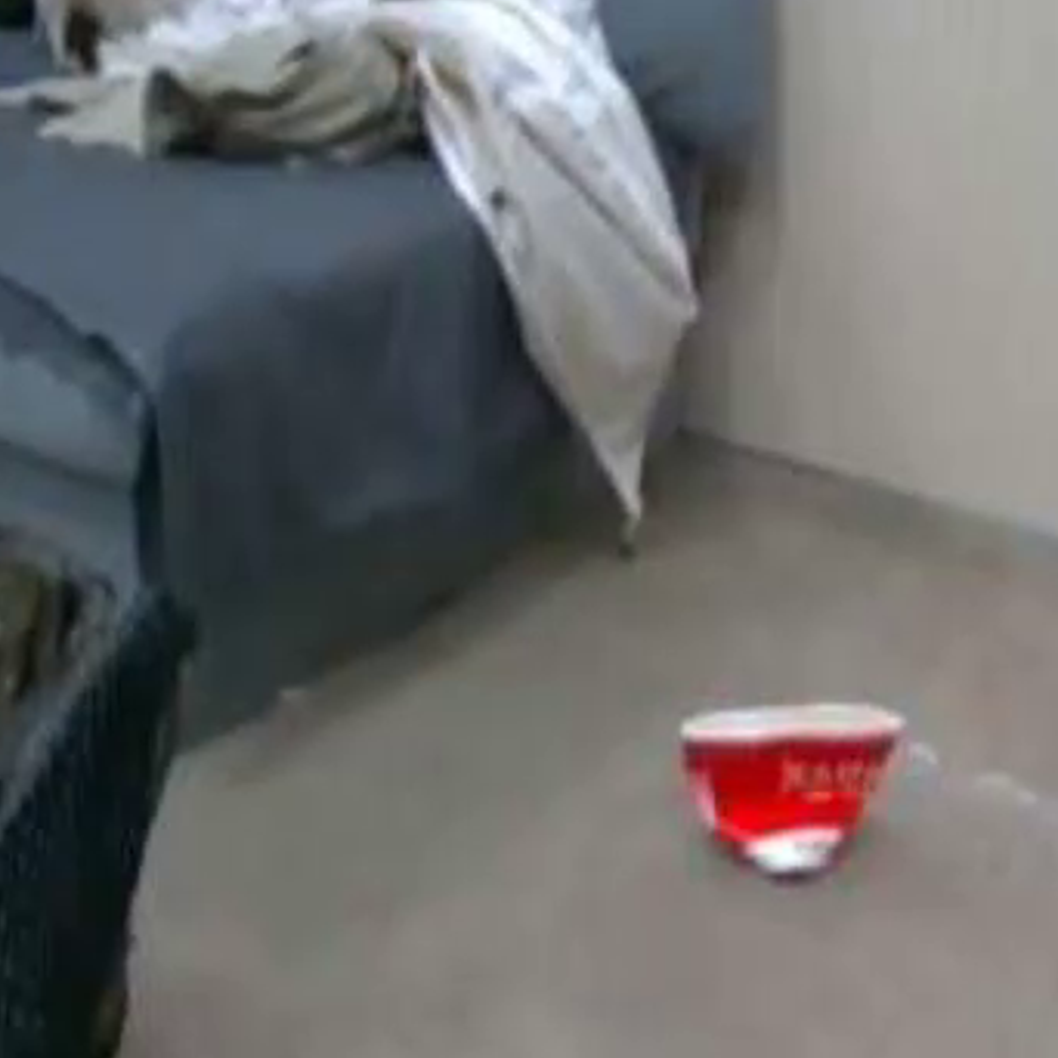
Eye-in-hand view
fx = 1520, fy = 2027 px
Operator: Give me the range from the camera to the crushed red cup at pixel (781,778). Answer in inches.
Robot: 42.9 inches.
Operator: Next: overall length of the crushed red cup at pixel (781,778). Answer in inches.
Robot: 5.3 inches.
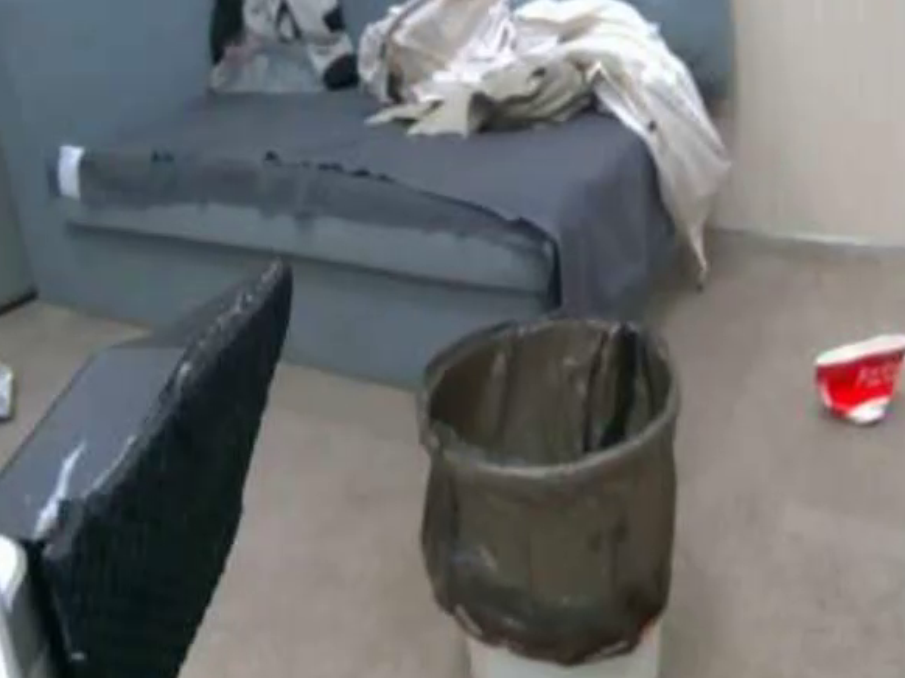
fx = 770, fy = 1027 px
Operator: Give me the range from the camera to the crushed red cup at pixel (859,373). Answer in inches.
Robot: 44.4 inches.
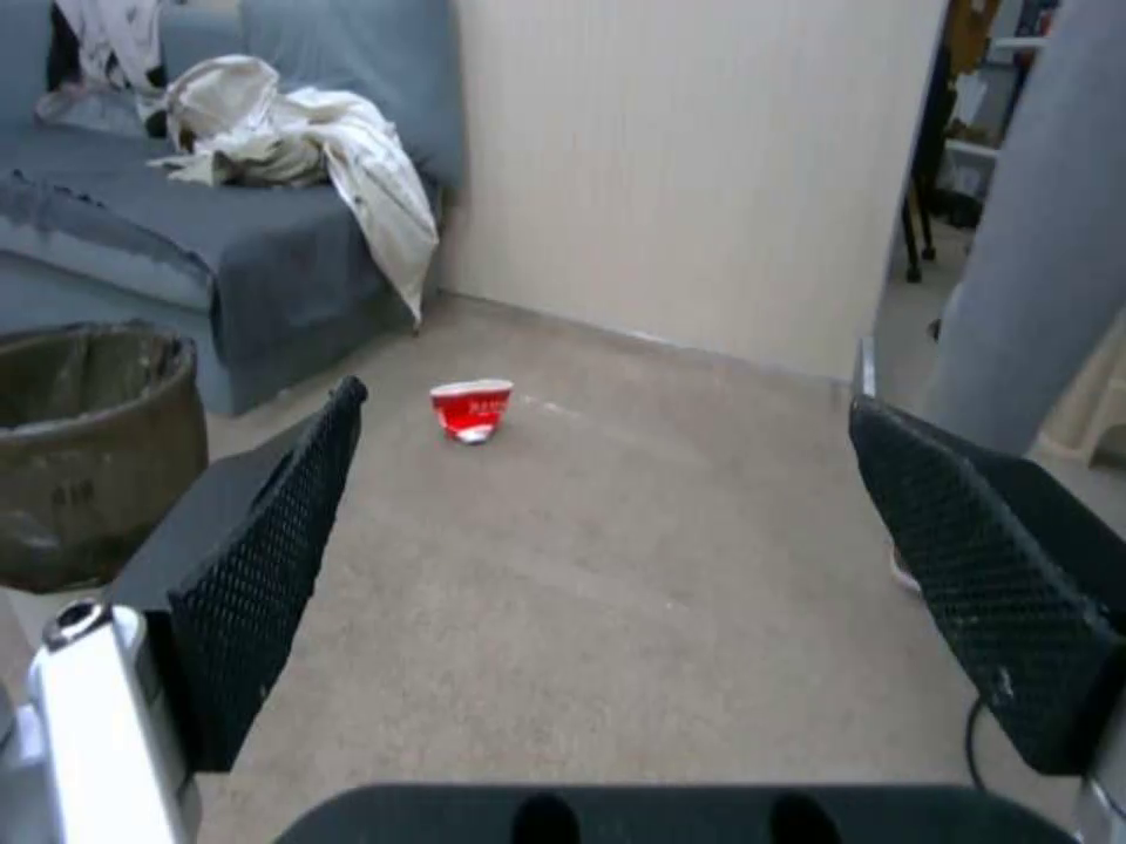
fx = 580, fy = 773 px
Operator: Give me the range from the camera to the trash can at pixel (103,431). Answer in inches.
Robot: 23.9 inches.
